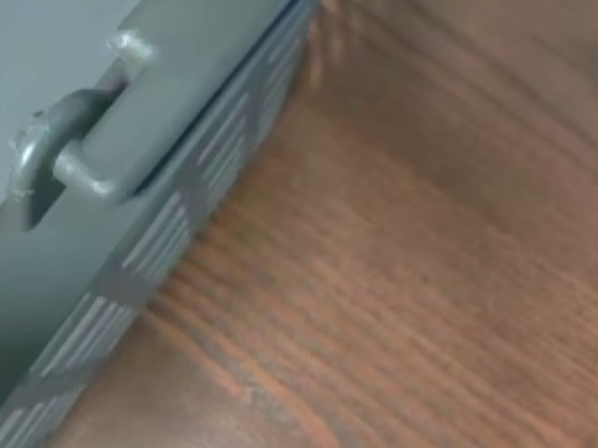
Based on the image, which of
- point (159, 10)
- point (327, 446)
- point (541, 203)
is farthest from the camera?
point (541, 203)

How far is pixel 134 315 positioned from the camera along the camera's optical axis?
1.152 ft

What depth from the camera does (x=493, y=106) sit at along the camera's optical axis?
0.399 meters

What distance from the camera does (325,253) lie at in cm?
37.9

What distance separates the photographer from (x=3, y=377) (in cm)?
10.4

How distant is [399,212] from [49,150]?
298 mm

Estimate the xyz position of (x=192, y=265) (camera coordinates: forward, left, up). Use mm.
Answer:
(376, 53, -21)

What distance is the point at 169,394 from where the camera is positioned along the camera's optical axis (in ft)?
1.188

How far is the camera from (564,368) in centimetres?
37.2

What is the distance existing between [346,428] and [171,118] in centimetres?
28.6

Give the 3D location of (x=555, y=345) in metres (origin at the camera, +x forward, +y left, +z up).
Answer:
(0.374, -0.130, -0.062)

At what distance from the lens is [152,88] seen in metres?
0.103

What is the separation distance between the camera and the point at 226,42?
0.106 metres

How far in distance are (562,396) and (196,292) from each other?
19.0cm

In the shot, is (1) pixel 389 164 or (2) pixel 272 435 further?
(1) pixel 389 164

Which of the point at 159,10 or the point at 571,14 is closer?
the point at 159,10

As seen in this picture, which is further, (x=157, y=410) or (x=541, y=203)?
(x=541, y=203)

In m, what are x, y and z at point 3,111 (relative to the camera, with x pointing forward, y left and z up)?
(0.382, 0.149, 0.057)

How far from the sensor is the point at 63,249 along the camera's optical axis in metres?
0.107

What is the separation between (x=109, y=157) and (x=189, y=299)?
0.910 feet

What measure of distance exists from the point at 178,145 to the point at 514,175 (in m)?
0.313

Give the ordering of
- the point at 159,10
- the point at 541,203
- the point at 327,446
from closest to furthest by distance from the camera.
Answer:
the point at 159,10, the point at 327,446, the point at 541,203

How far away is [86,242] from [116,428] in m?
0.274
